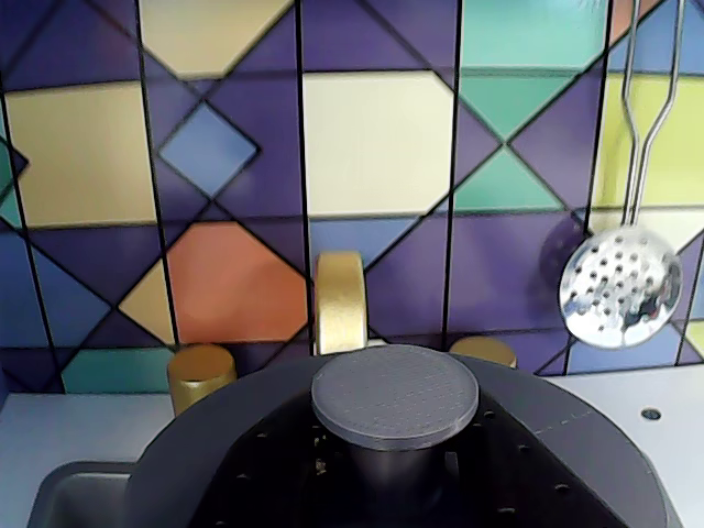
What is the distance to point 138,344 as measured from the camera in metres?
0.30

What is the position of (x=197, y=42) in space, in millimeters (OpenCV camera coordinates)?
(-62, -75, 245)

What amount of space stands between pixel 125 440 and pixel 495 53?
20.6 cm

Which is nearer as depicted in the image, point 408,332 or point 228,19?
point 228,19

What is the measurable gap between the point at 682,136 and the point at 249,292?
0.18 meters

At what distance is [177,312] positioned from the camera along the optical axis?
0.29 m

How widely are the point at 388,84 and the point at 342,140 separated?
0.087 ft

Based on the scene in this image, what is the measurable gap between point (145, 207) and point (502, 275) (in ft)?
0.47

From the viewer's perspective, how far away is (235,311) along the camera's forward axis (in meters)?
0.29

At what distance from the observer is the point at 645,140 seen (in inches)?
10.81

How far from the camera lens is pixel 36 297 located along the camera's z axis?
28.6 cm

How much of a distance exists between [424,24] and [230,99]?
0.07 m

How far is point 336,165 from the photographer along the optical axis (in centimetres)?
27.0

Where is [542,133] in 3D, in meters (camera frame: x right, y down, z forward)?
(0.063, -0.048, 0.271)

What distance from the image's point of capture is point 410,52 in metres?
0.25

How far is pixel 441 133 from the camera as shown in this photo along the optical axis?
268 millimetres

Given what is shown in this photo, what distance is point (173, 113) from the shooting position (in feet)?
0.84

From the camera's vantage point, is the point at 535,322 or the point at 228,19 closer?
the point at 228,19

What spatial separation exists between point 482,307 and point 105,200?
157 millimetres

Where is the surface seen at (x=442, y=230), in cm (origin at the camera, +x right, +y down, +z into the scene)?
(2.6, -1.2, 28.5)
